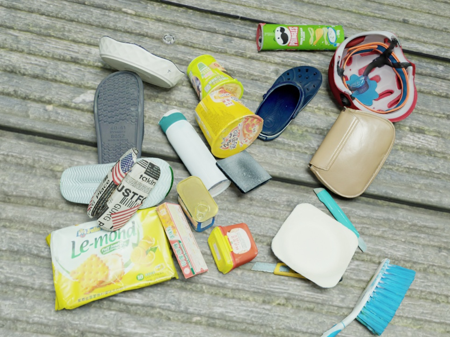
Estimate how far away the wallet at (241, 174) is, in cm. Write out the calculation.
Opposite edges: (216, 162), (271, 177)
Actual size parallel to the image plane ≈ 13.0 cm
Size in pixels = √((271 - 216)² + (177 - 162)²) = 57 px
Focal length ≈ 430 px
Depth = focal length × actual size / size in pixels = 430 × 13.0 / 57 = 98.1 cm
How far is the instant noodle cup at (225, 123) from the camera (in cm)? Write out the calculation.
Opposite edges: (199, 101), (248, 146)
Actual size parallel to the image plane ≈ 15.5 cm
Size in pixels = √((248 - 199)² + (146 - 101)²) = 67 px
Depth = focal length × actual size / size in pixels = 430 × 15.5 / 67 = 99.5 cm
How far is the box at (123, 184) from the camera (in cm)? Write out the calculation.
Opposite edges: (149, 161), (99, 226)
Actual size parallel to the image plane ≈ 16.1 cm
Size in pixels = √((149 - 99)² + (226 - 161)²) = 82 px
Depth = focal length × actual size / size in pixels = 430 × 16.1 / 82 = 84.4 cm
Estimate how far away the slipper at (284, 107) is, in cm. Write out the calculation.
Opposite edges: (318, 69), (257, 137)
Actual size parallel to the image plane ≈ 22.7 cm
Size in pixels = √((318 - 257)² + (137 - 69)²) = 91 px
Depth = focal length × actual size / size in pixels = 430 × 22.7 / 91 = 107.3 cm
